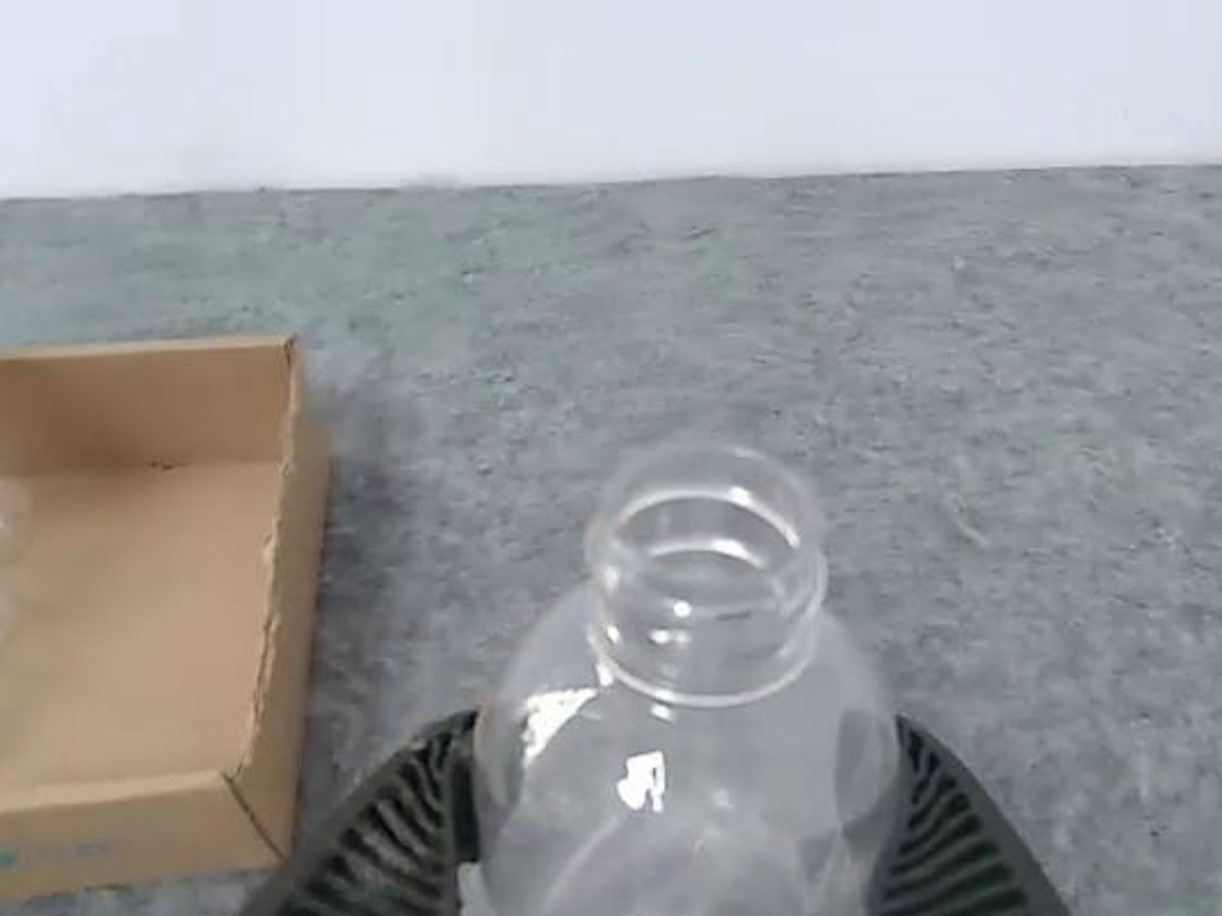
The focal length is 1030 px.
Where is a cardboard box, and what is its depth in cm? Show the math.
Location: (140, 697)
Opposite edges: (143, 346), (143, 878)
Apparent size = 878 - 346 = 532 px
True size ~ 15.8 cm
Depth = focal length * true size / apparent size = 1030 * 15.8 / 532 = 30.6 cm
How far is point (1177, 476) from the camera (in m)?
0.343
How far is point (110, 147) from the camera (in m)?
0.410
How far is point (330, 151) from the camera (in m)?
0.415
